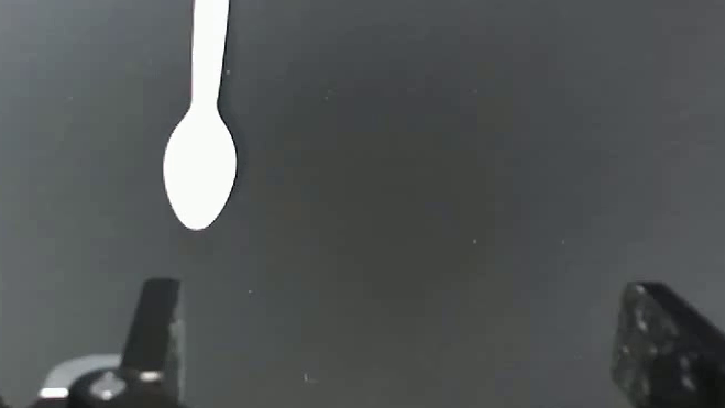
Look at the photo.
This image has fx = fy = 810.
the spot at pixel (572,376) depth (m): 0.45
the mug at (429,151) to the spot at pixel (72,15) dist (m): not in frame
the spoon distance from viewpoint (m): 0.34
